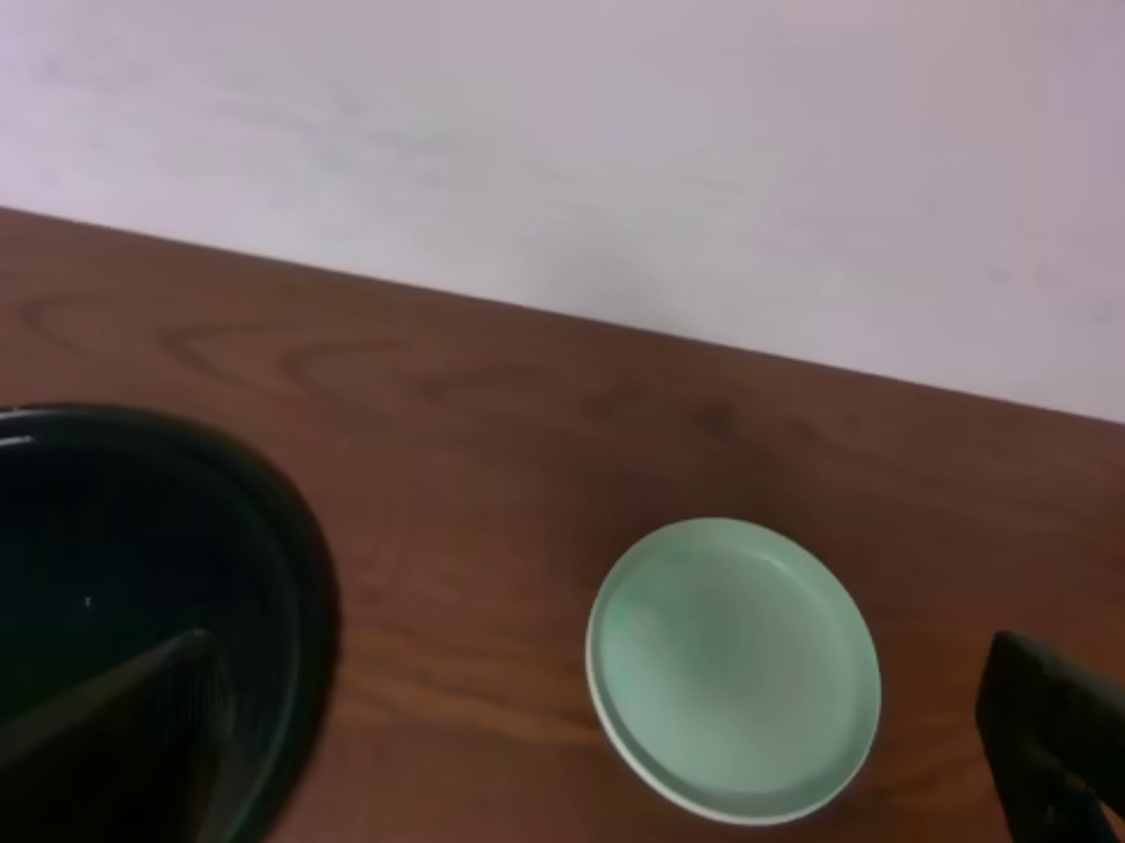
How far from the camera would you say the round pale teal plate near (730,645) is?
49.5cm.
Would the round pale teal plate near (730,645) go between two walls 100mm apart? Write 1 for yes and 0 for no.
0
